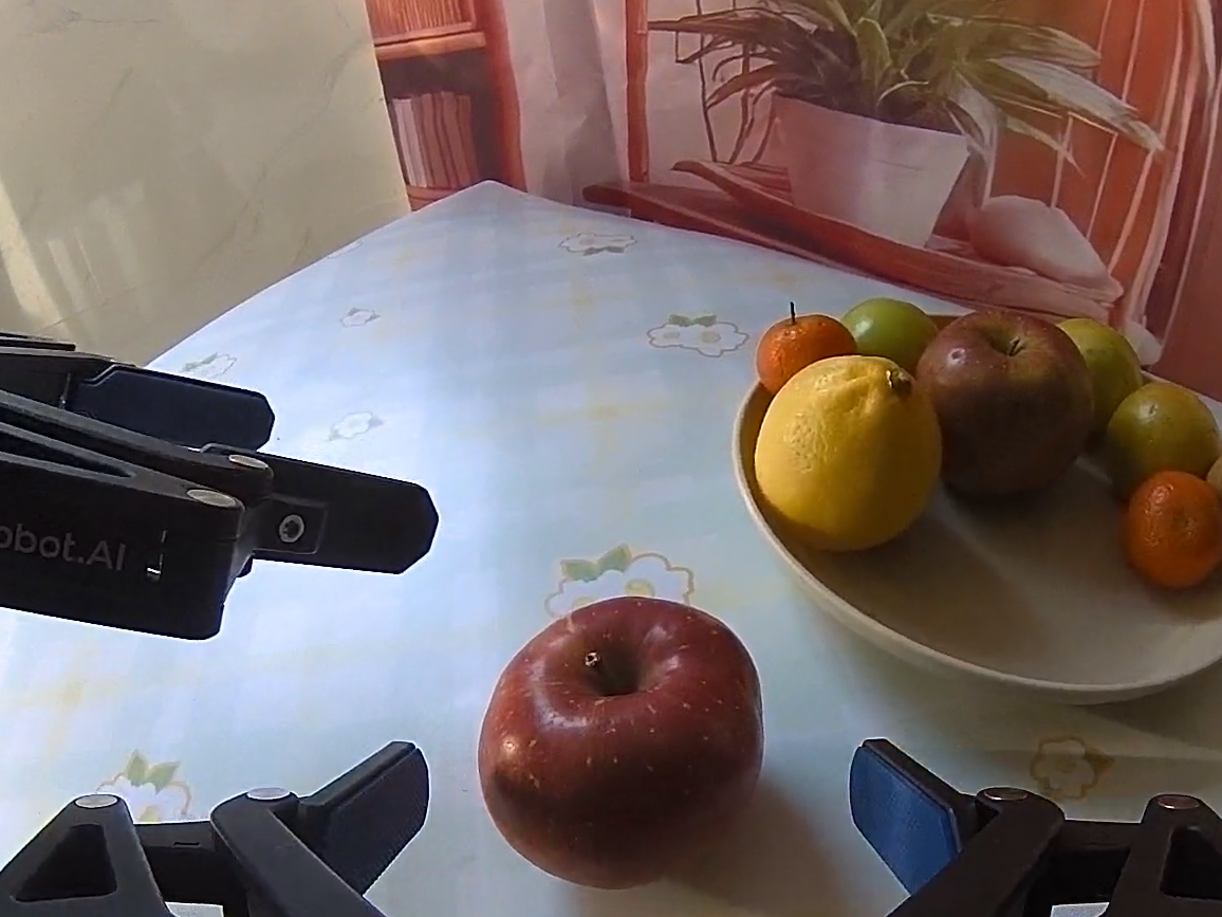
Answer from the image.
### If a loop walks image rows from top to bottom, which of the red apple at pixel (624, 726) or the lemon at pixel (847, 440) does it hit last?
the red apple

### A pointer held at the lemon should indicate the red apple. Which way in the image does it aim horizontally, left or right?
left

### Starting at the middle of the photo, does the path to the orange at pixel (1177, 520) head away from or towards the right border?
towards

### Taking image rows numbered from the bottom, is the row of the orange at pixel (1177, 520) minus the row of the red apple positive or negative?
positive

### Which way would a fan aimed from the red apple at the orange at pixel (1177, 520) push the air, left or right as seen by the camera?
right

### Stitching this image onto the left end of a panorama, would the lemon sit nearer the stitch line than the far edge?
yes

